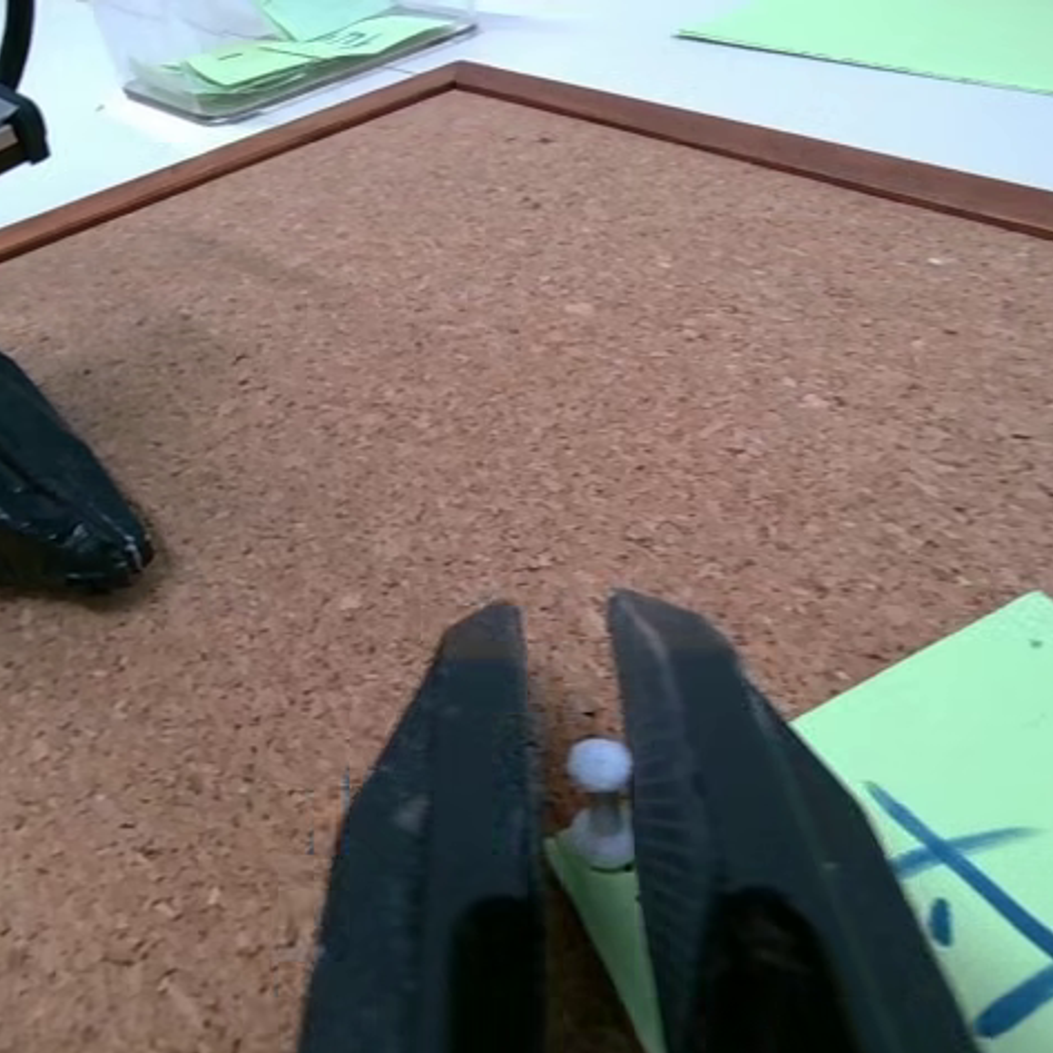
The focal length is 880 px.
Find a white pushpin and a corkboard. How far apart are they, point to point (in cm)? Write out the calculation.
White pushpin: pixel (597, 766), depth ≈ 9.6 cm
Corkboard: pixel (470, 350), depth ≈ 17.4 cm
Gap in the image plane ≈ 6.4 cm
Depth gap = 17.4 - 9.6 = 7.8 cm
Total distance = sqrt(gap in the image plane^2 + depth gap^2) = sqrt(6.4^2 + 7.8^2) = 10.1 cm
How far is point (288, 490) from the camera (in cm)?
14.8
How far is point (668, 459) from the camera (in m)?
0.143
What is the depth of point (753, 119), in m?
0.259
